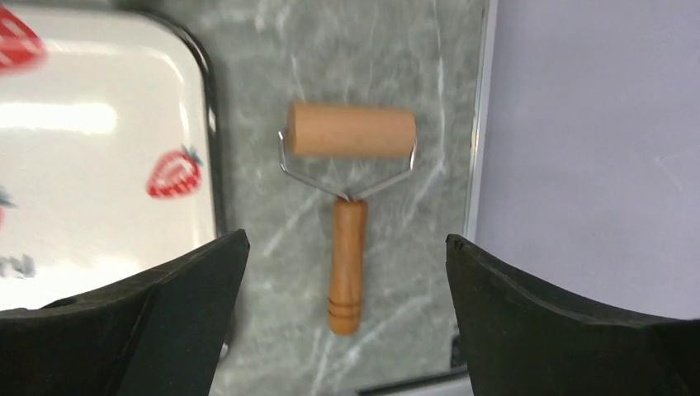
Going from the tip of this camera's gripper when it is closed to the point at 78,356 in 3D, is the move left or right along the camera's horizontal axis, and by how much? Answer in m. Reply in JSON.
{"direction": "left", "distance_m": 0.043}

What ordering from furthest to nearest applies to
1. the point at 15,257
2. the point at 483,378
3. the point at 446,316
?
the point at 446,316
the point at 15,257
the point at 483,378

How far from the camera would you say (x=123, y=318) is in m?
0.074

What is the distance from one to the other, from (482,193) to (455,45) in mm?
156

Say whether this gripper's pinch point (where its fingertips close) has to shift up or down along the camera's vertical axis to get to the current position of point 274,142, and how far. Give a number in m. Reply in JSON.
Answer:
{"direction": "up", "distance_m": 0.061}

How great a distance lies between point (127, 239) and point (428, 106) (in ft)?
0.862

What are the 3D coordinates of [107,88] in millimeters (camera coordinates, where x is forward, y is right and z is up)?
(235, -165, 71)

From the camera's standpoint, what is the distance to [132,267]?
259mm

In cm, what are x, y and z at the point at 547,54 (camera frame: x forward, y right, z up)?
(31.6, 17.0, 12.7)

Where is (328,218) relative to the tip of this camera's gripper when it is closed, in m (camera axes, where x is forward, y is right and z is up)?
(0.156, -0.018, 0.000)

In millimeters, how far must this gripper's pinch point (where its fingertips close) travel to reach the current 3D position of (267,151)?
154

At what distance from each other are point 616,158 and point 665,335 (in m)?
0.270

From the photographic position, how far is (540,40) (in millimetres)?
323

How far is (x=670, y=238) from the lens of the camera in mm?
229

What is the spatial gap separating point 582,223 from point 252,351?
0.292 m

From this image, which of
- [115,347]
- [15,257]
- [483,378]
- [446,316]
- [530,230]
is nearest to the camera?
[115,347]

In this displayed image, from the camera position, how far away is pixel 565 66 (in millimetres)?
301

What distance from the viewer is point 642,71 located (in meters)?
0.244

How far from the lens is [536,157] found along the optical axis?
32.9 centimetres

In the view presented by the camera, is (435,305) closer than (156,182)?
No

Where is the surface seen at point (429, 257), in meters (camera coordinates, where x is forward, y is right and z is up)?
(0.345, 0.070, -0.059)

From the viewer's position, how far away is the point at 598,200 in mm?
274

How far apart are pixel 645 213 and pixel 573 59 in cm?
13.5

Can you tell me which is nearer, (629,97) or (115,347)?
(115,347)

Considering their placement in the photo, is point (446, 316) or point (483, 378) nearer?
point (483, 378)

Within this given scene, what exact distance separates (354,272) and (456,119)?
168mm

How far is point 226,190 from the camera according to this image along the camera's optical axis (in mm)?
274
